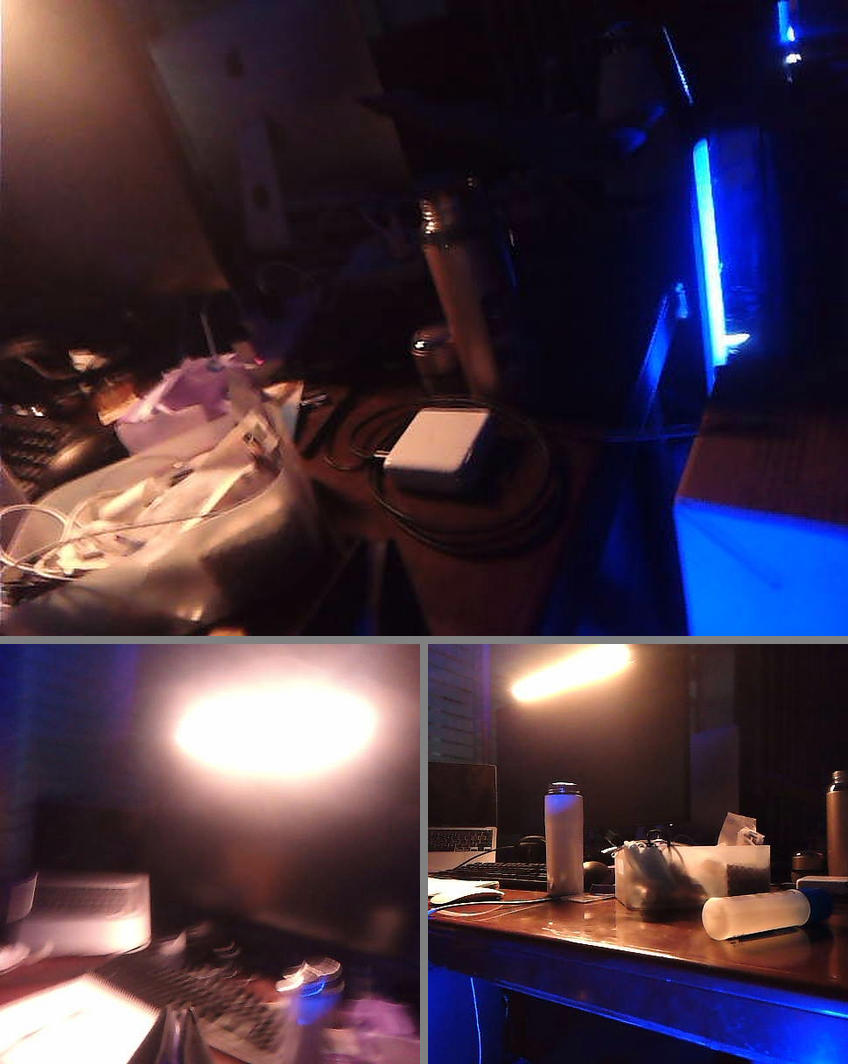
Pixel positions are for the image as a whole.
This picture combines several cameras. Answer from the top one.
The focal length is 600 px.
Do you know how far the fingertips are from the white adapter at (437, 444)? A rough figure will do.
Approximately 44 centimeters
